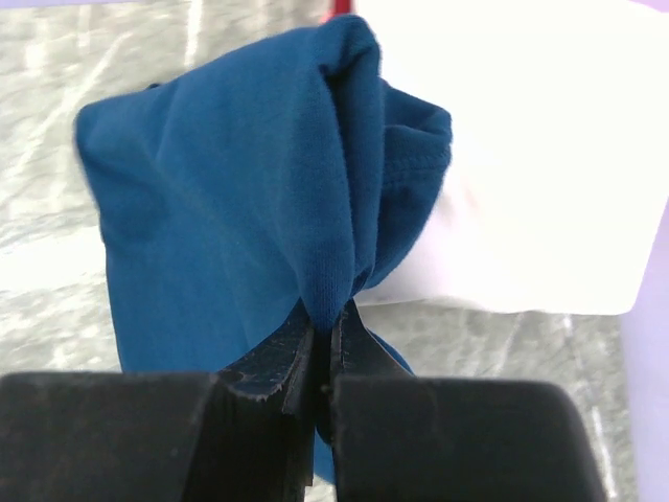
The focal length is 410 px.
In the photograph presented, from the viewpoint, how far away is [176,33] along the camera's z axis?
0.273 m

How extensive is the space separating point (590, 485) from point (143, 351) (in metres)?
0.278

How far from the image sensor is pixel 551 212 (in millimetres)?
275

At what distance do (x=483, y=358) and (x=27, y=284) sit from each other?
1.132ft

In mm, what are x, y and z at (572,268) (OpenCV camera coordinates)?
(166, 14, 294)

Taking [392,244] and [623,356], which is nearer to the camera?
[392,244]

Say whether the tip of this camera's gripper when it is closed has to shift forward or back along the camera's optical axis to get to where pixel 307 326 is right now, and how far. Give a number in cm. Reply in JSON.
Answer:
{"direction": "back", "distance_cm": 4.2}

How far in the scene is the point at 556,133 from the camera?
10.41 inches

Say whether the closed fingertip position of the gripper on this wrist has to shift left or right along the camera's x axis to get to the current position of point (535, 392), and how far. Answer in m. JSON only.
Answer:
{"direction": "right", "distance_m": 0.021}

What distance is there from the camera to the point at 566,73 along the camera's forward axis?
0.261m

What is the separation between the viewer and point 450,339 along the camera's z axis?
346 millimetres

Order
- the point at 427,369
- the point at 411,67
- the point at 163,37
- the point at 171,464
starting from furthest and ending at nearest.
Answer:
the point at 427,369
the point at 163,37
the point at 411,67
the point at 171,464

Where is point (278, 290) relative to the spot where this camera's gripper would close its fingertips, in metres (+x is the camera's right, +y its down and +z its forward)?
(-0.020, -0.002, 0.015)

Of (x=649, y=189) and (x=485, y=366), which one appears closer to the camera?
(x=649, y=189)

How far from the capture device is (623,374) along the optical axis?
1.327 feet

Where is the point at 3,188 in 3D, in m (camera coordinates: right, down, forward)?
(-0.210, -0.037, 0.251)

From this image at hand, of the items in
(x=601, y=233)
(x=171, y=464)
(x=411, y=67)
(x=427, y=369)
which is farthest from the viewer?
(x=427, y=369)

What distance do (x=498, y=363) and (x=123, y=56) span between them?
1.222ft

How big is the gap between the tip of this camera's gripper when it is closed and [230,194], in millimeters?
58

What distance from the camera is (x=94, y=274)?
26.8 centimetres

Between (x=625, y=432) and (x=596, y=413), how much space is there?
0.153 feet

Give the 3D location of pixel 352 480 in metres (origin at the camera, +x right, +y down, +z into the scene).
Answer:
(0.001, 0.016, 0.029)

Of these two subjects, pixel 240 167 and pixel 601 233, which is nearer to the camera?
pixel 240 167

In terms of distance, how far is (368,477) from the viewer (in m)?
0.029

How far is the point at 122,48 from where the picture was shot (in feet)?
0.868

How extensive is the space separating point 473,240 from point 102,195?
233mm

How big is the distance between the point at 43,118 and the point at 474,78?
0.267m
